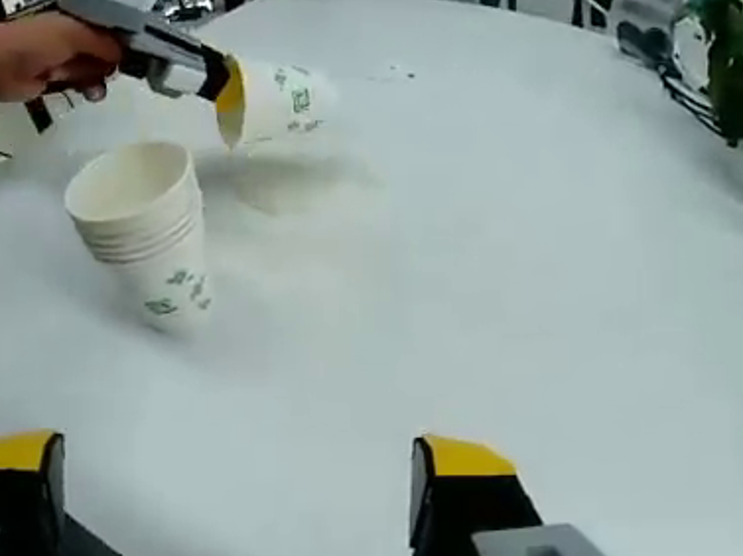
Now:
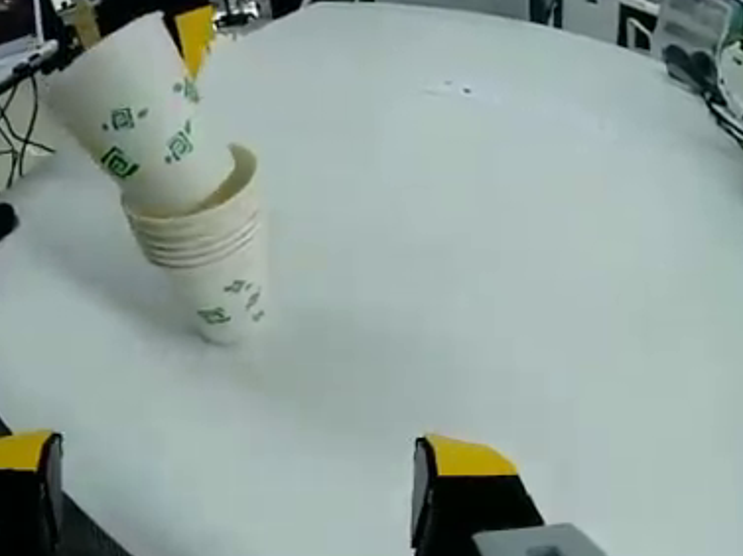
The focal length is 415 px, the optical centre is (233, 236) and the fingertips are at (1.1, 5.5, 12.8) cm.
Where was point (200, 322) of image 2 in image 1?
[149, 314]
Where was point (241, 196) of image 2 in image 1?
[177, 188]
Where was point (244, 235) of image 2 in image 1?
[184, 226]
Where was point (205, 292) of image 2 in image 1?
[151, 285]
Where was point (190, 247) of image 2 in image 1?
[133, 242]
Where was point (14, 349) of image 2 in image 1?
out of view
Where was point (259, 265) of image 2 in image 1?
[200, 254]
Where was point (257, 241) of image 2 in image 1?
[196, 231]
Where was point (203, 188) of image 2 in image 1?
[142, 183]
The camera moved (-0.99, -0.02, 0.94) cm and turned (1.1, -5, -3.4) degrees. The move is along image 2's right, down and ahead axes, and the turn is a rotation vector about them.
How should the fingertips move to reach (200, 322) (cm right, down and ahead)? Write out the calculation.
Match in image 1: (149, 314)
Lens distortion: too large to triangulate
Depth ≈ 25.7 cm
Right of the camera = (x − centre x) × depth ÷ focal length = (200 − 233) × 25.7 ÷ 415 = -2.0 cm
Down from the camera = (y − centre y) × depth ÷ focal length = (322 − 236) × 25.7 ÷ 415 = 5.3 cm
From the fingertips = (right, down, depth) − fingertips = (-2.0, 5.3, 25.7) − (1.1, 5.5, 12.8) = (-3.1, -0.2, 12.9) cm
Between the fingers? no
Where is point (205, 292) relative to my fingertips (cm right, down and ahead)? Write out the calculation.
Match in image 1: (151, 285)
Lens distortion: too large to triangulate
Depth ≈ 22.9 cm
Right of the camera = (x − centre x) × depth ÷ focal length = (205 − 233) × 22.9 ÷ 415 = -1.5 cm
Down from the camera = (y − centre y) × depth ÷ focal length = (292 − 236) × 22.9 ÷ 415 = 3.1 cm
From the fingertips = (right, down, depth) − fingertips = (-1.5, 3.1, 22.9) − (1.1, 5.5, 12.8) = (-2.6, -2.4, 10.1) cm
Between the fingers? no
